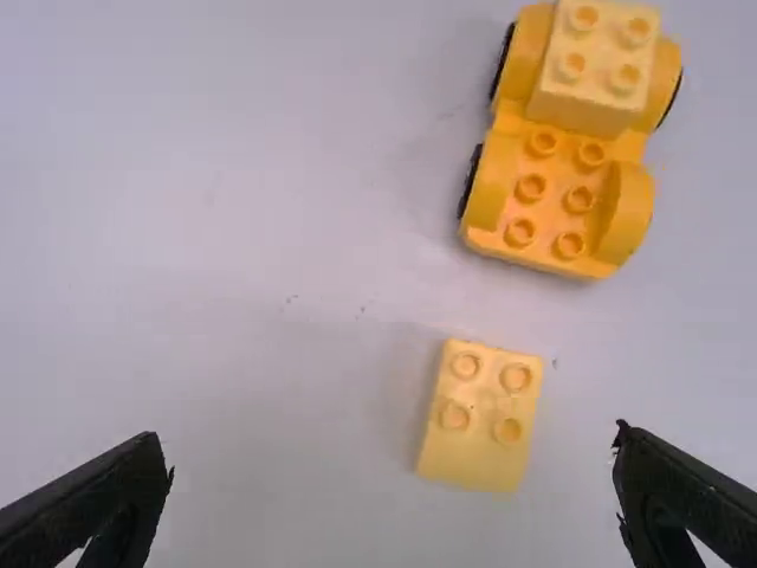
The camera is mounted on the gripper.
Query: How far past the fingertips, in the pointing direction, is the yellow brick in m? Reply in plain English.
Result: The forward distance from the fingertips along the approach axis to the yellow brick is 0.042 metres.
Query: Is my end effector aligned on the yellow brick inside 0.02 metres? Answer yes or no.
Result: no
